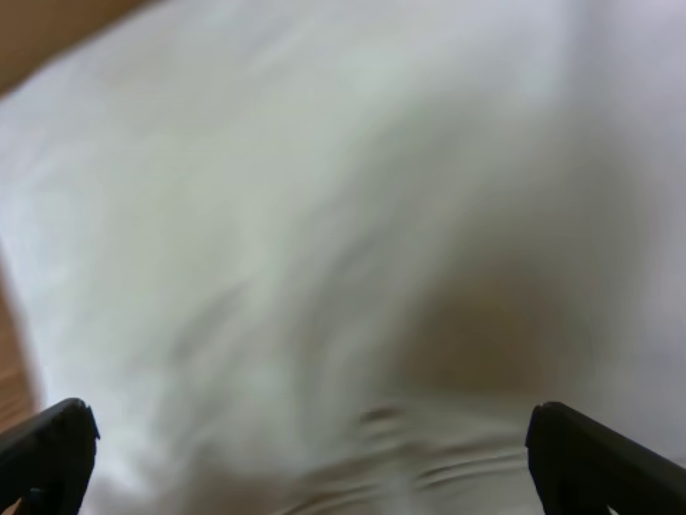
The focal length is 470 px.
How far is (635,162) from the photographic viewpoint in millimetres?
160

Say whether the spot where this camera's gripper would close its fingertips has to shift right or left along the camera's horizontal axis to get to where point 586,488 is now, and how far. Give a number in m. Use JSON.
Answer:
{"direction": "right", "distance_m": 0.048}

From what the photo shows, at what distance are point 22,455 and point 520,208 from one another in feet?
0.509

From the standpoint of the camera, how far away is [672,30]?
0.538 feet

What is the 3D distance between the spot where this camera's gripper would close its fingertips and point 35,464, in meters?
0.049

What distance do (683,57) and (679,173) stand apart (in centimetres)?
4.0

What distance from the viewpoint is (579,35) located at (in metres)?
0.166

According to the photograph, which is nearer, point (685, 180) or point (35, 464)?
point (35, 464)

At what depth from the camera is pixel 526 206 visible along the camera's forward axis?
0.541ft

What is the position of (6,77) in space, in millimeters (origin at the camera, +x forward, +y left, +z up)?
(242, 187, 100)

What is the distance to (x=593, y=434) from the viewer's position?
7.8 cm

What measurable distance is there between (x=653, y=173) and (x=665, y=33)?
0.161 feet

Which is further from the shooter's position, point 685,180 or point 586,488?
point 685,180

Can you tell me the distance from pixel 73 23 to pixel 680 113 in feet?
0.868

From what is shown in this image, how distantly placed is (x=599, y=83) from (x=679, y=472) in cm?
13.8

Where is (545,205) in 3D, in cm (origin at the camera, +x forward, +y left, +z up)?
(16.4, -6.9, 1.8)

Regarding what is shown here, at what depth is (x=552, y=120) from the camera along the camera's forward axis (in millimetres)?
164

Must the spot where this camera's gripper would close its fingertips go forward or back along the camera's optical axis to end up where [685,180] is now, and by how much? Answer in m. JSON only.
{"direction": "forward", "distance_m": 0.063}

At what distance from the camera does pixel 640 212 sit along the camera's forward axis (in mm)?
160

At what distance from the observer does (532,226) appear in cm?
16.4

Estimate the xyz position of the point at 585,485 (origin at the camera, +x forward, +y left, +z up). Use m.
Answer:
(0.081, -0.041, -0.039)

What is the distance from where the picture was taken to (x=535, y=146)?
0.541ft
